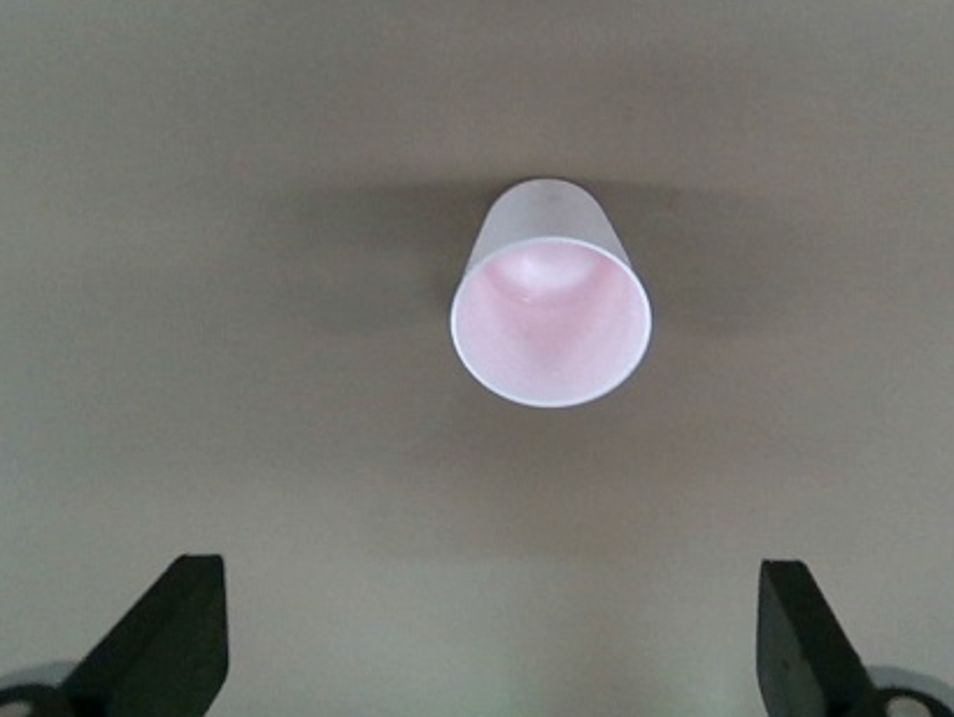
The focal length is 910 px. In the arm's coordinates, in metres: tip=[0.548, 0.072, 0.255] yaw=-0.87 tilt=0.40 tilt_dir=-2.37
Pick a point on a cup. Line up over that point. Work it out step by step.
Cup: at (550, 320)
Where the gripper would land: (509, 103)
Error right in the image: about 0.014 m
Error up in the image: about -0.093 m
Image right, in the arm's axes = (cos(yaw), sin(yaw)) = (cos(-0.87), sin(-0.87)) = (0.645, -0.764)
Image up, in the arm's axes = (-sin(yaw), cos(yaw)) = (0.764, 0.645)
Move = error right * image right + error up * image up = 0.014 * (0.645, -0.764) + (-0.093) * (0.764, 0.645) = (-0.062, -0.071) m
Goal = tip + move = (0.548, 0.072) + (-0.062, -0.071) = (0.486, 0.001) m
Length of the move = sqrt((-0.062)^2 + (-0.071)^2) = 0.094 m
Lined up before moving (within 0.02 m)? 0.094 >= 0.02, so no
